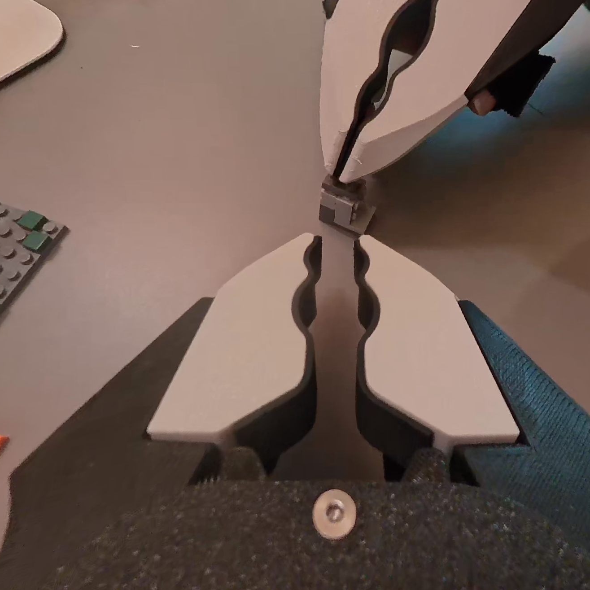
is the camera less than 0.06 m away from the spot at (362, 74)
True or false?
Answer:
false
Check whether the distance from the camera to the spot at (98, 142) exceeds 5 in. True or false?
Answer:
true
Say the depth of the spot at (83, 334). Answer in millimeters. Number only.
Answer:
162
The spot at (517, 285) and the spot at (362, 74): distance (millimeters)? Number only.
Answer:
119
